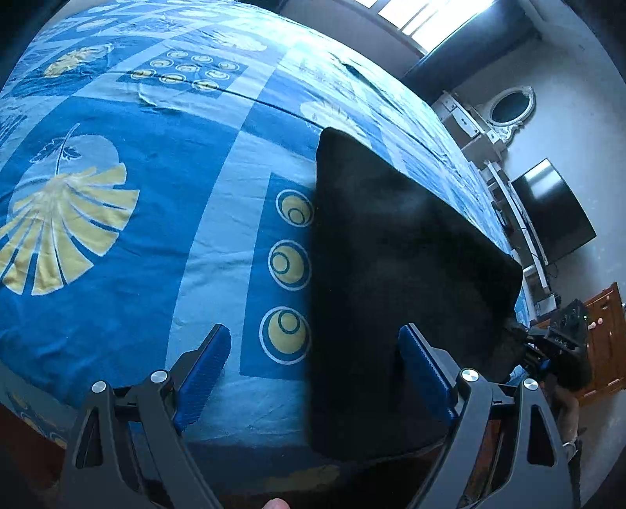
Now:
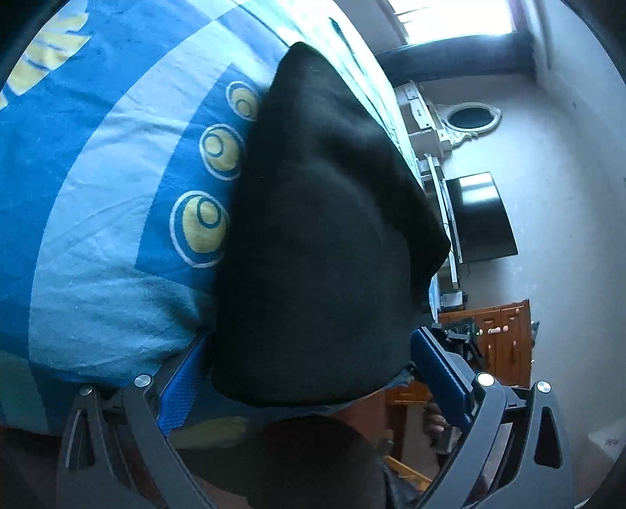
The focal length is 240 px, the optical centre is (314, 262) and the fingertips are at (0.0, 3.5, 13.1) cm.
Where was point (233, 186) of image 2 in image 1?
[305, 293]
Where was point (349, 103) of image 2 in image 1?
[387, 179]
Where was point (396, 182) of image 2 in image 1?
[452, 237]
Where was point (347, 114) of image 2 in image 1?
[389, 195]
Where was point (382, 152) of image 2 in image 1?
[431, 218]
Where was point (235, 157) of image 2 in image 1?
[300, 267]
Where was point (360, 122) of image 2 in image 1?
[402, 198]
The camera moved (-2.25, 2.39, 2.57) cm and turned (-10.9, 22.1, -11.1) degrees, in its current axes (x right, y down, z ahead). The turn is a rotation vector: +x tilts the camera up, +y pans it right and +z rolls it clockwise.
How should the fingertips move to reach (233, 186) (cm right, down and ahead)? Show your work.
Same point in image 1: (305, 293)
Lens distortion: too large to triangulate
Depth by eye ~ 11.5 cm
Right of the camera ~ -4.2 cm
Down from the camera ~ -3.9 cm
From the fingertips = (right, down, depth) - fingertips = (-4.2, -3.9, 11.5) - (0.0, 3.5, 13.1) = (-4.2, -7.4, -1.6) cm
Between the fingers? no
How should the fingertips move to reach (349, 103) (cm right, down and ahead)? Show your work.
Same point in image 1: (387, 179)
Lens distortion: noticeable, but triangulation still works here
With the camera's turn undone = (387, 179) rotated by (10.9, -22.1, 11.1) degrees = (314, 137)
Disparity in x = 314 - 349 = -35 px
Pixels from centre = 314 - 314 = 0 px
Depth = (focal length * move right - pixels from centre * move ahead) / disparity = (240 * (-2.25) - 0 * 2.57) / (-35) = (-540 - 0) / (-35) = -540 / (-35) = 15.4 cm
Right of the camera ~ 2.7 cm
Down from the camera ~ -12.2 cm
From the fingertips = (right, down, depth) - fingertips = (2.7, -12.2, 15.4) - (0.0, 3.5, 13.1) = (2.7, -15.7, 2.3) cm
Between the fingers? no
